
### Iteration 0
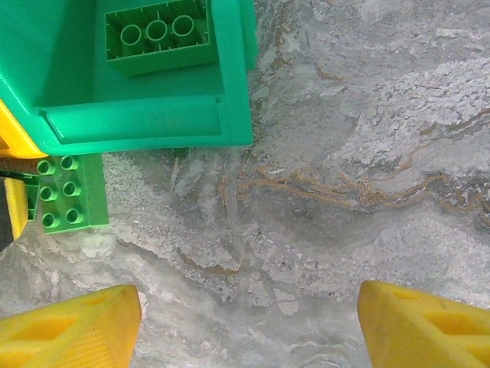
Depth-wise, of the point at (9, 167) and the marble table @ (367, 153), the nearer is the marble table @ (367, 153).

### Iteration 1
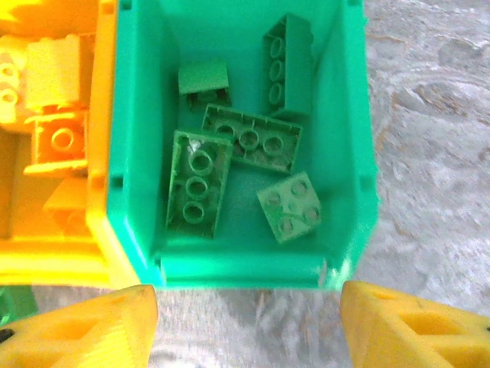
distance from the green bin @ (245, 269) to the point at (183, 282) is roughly 3.5 centimetres
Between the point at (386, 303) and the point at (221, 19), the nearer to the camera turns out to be the point at (386, 303).
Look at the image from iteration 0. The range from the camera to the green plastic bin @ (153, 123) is 15.2 centimetres.
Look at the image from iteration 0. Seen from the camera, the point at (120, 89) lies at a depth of 19.6 centimetres.
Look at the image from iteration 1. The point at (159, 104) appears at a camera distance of 17.5 centimetres.
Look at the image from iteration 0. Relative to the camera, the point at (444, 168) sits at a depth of 16.5 centimetres.
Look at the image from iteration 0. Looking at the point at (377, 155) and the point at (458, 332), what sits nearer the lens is the point at (458, 332).
